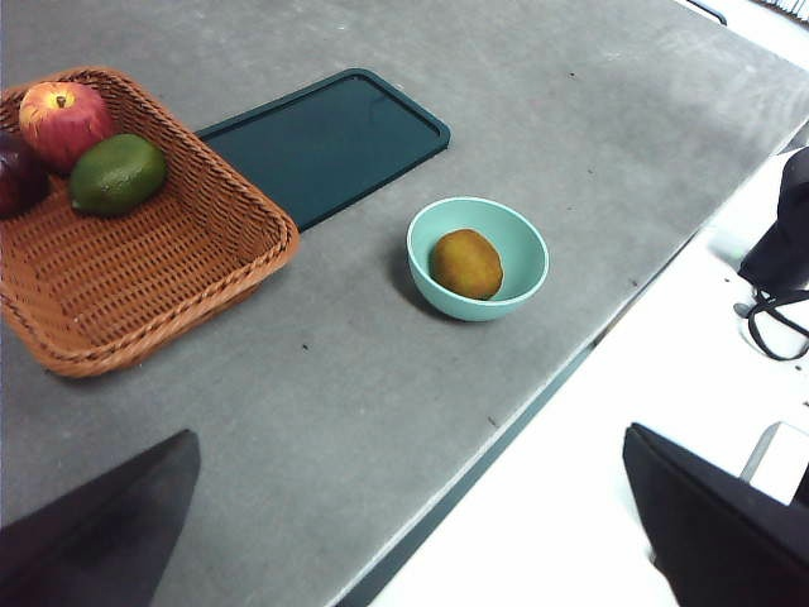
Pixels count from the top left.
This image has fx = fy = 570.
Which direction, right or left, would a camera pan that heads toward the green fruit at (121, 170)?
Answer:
Left
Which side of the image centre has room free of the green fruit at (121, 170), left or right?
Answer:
Right
